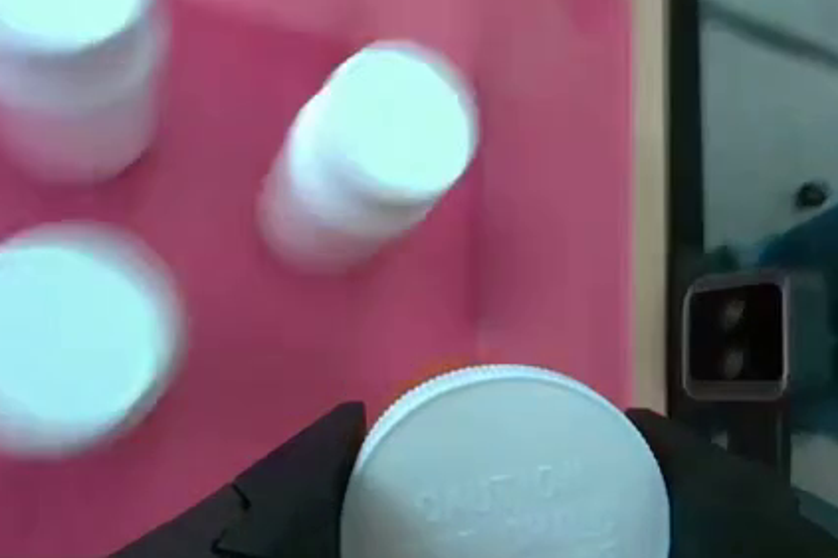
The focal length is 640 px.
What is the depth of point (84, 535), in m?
0.17
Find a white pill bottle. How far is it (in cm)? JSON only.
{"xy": [377, 153], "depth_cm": 13.9}
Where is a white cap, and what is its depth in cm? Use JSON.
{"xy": [506, 515], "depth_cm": 8.3}
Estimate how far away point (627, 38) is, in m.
0.18
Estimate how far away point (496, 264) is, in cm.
22.5
